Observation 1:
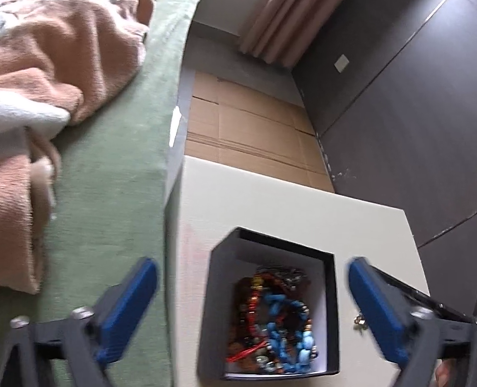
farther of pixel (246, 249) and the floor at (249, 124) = floor at (249, 124)
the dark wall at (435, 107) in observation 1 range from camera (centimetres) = 67
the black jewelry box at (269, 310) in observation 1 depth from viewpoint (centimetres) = 20
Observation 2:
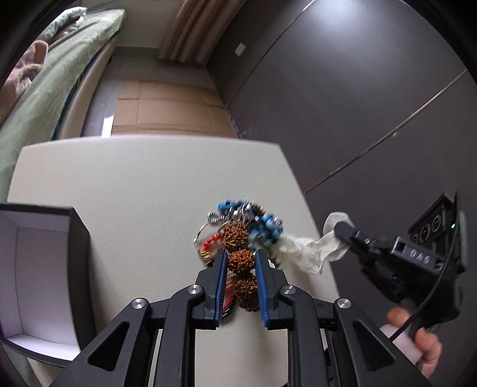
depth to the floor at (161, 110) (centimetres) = 82
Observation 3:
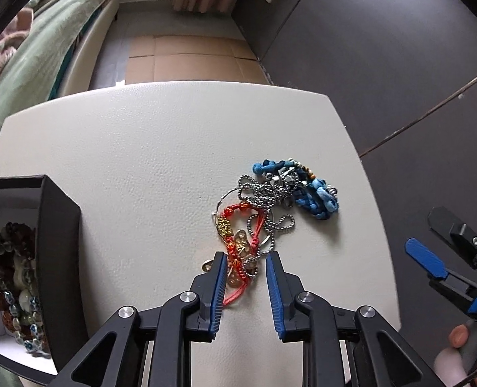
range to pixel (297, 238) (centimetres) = 17
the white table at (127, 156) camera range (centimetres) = 15
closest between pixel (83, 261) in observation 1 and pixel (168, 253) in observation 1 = pixel (83, 261) in observation 1
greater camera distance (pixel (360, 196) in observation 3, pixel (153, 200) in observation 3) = pixel (360, 196) in observation 3
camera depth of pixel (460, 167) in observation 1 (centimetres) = 57
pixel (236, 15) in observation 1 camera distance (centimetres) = 131
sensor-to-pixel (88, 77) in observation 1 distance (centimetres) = 24
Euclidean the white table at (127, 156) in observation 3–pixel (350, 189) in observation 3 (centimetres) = 23
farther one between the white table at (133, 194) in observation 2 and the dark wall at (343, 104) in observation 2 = dark wall
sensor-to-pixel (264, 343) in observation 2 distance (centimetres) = 17
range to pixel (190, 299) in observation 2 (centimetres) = 7
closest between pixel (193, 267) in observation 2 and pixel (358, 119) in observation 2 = pixel (193, 267) in observation 2
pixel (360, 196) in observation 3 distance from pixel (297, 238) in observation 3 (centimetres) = 11
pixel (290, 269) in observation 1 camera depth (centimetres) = 24
